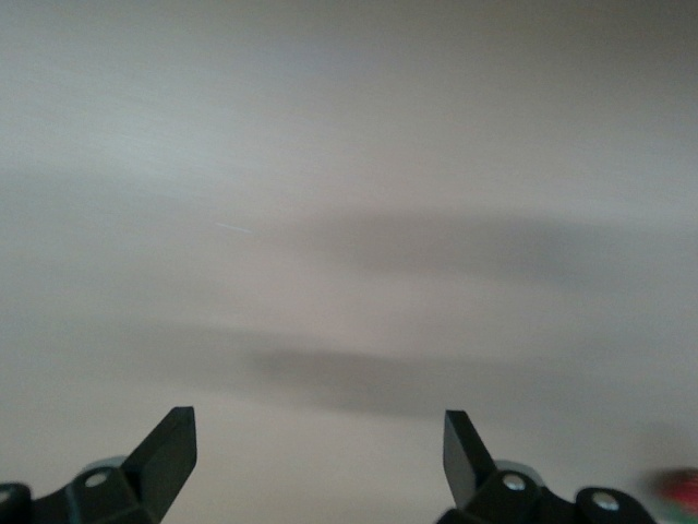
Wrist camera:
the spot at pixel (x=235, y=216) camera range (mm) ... 222
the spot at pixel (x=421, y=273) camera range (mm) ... 225
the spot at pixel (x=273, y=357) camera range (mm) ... 235
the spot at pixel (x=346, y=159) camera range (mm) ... 215
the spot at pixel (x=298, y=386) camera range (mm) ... 238
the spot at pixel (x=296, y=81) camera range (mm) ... 209
